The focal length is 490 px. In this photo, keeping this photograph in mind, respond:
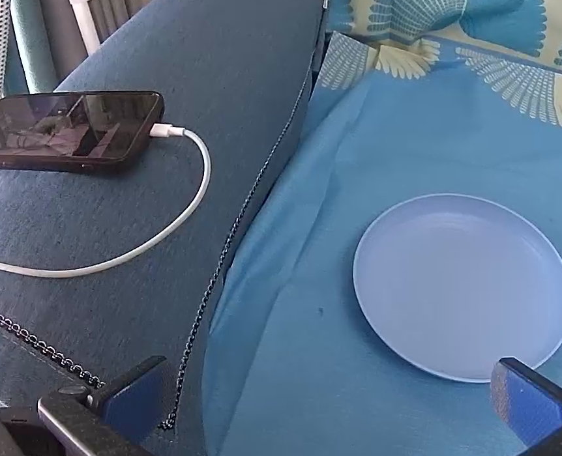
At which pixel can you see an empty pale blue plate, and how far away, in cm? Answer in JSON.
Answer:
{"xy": [462, 286], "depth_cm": 39.6}

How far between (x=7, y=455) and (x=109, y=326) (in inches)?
7.97

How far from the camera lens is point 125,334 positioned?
270mm

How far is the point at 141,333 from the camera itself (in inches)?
11.11

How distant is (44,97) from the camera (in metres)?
0.34

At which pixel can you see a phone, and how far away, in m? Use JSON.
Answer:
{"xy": [63, 131], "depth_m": 0.309}

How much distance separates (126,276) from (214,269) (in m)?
0.11

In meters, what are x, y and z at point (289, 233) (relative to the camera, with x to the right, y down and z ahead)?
(0.008, 0.005, 0.449)

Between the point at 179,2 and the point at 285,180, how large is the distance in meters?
0.22

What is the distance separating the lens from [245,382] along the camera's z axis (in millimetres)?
359

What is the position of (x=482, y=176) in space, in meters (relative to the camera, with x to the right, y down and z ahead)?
(0.214, -0.057, 0.486)

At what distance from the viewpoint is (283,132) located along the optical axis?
0.51 meters

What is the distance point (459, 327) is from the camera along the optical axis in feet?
1.22

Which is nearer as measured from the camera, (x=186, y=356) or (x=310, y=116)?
(x=186, y=356)

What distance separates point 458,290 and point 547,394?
0.31 m

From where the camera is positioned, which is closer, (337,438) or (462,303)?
(337,438)

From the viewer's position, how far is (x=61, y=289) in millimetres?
251

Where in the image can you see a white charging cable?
[172,227]

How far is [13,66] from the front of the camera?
2.302 feet
